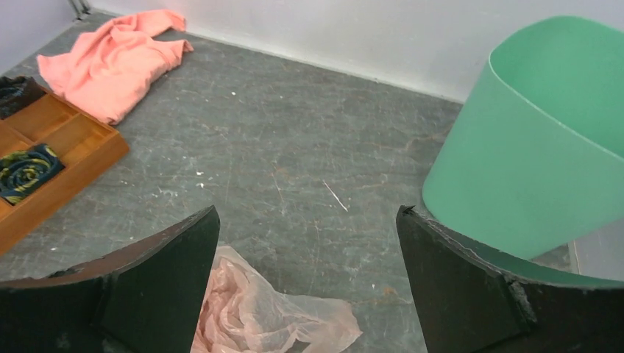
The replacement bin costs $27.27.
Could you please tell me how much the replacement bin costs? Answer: It costs $27.27.
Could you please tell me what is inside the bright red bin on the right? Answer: The bin is actually green; its contents aren't visible.
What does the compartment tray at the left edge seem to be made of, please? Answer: It seems to be made of wood.
Work out how much farther the spot at column 159, row 207 lies from the camera than the bag at column 257, row 309 does. Measure in millimetres. Tell me briefly. Answer: It's 161 mm farther away.
Along the viewing direction, how far away is the spot at column 422, row 138, in millimetres? Tell me briefly. Answer: Its depth is about 606 mm.
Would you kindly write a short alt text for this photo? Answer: A gripper's view of a scuffed grey floor with a crumpled plastic bag, a cloth, a divided tray and a bin.
